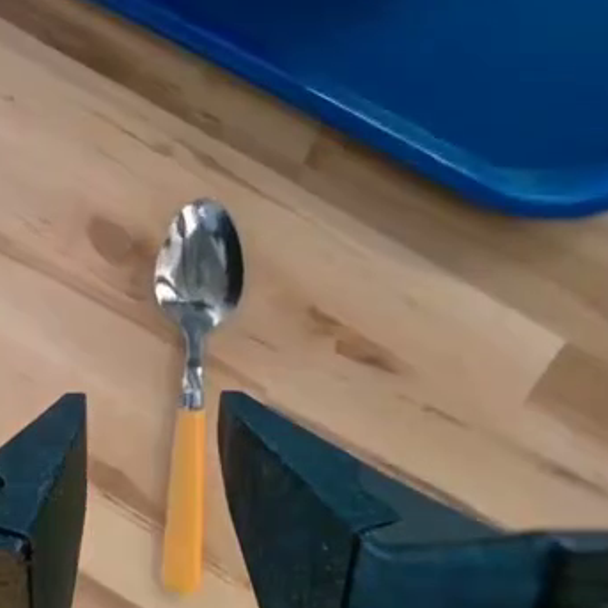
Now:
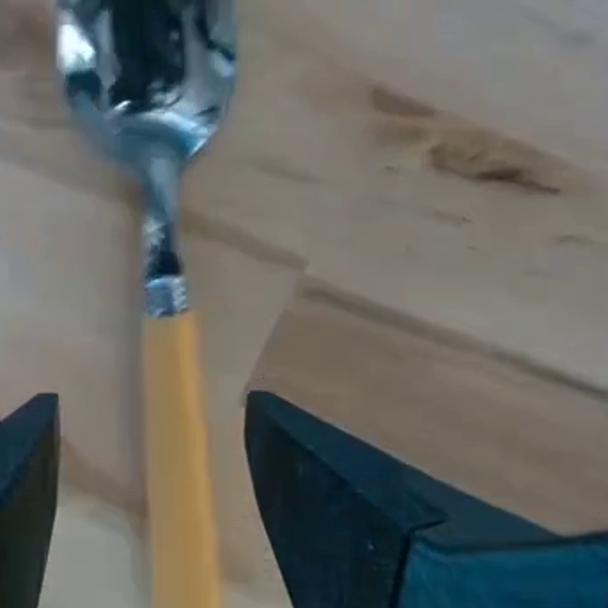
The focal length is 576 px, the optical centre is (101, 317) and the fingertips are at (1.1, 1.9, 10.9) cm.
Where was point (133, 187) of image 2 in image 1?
[182, 337]
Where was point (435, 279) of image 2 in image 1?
[332, 408]
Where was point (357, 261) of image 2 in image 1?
[293, 393]
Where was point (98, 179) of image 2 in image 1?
[163, 331]
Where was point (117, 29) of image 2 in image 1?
[183, 255]
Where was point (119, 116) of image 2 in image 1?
[179, 299]
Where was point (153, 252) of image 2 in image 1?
[189, 374]
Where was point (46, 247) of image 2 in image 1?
[129, 362]
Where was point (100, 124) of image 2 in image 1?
[169, 302]
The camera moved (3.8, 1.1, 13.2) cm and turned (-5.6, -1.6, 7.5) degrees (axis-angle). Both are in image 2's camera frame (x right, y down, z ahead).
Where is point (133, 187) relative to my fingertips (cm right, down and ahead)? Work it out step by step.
Same point in image 1: (182, 337)
Lens distortion: small
Corrected for the turn = (182, 337) rotated by (5.6, 1.6, -7.5) degrees = (197, 269)
Parallax in y = 269 - 187 = 82 px
Pixels from centre = 269 - 317 = -48 px
Depth = (focal length · move down - pixels from centre · move ahead) / parallax = (576 · 1.1 - (-48) · 13.2) / 82 = (633.6 - (-633.6)) / 82 = 1267.2 / 82 = 15.5 cm
Right of the camera = (x - centre x) · depth / focal length = (133 - 101) · 15.5 / 576 = 0.9 cm
Down from the camera = (y - centre y) · depth / focal length = (187 - 317) · 15.5 / 576 = -3.5 cm
Offset = (right, down, depth) - fingertips = (0.9, -3.5, 15.5) - (1.1, 1.9, 10.9) = (-0.2, -5.4, 4.6) cm
If I closed now, would that point be between the fingertips? no
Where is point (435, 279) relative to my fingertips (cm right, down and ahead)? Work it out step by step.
Same point in image 1: (332, 408)
Lens distortion: small
Corrected for the turn = (332, 408) rotated by (5.6, 1.6, -7.5) degrees = (355, 320)
Parallax in x = 355 - 435 = -80 px
Pixels from centre = 355 - 101 = 254 px
Depth = (focal length · move right - pixels from centre · move ahead) / parallax = (576 · 3.8 - 254 · 13.2) / (-80) = (2188.8 - 3352.8) / (-80) = -1164 / (-80) = 14.6 cm
Right of the camera = (x - centre x) · depth / focal length = (435 - 101) · 14.6 / 576 = 8.5 cm
Down from the camera = (y - centre y) · depth / focal length = (279 - 317) · 14.6 / 576 = -1.0 cm
Offset = (right, down, depth) - fingertips = (8.5, -1.0, 14.6) - (1.1, 1.9, 10.9) = (7.4, -2.9, 3.7) cm
If I closed now, would that point be between the fingertips? no
